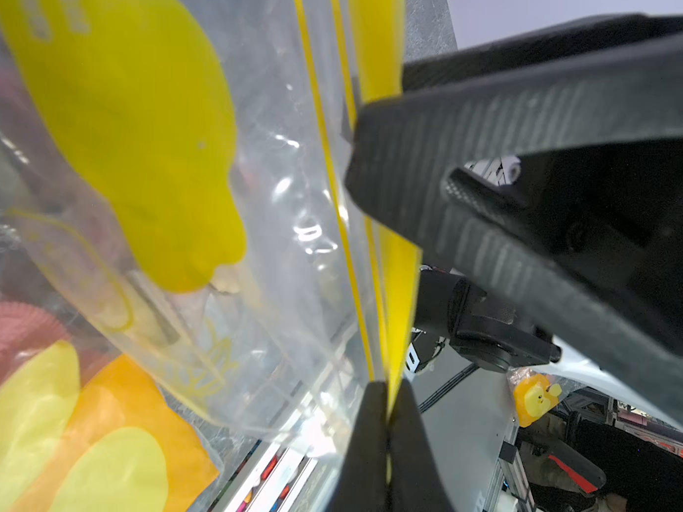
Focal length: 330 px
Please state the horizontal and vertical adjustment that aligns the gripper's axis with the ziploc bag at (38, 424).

left by 12.2 centimeters and down by 2.9 centimeters

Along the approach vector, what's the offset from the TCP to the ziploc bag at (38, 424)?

1.2 centimeters

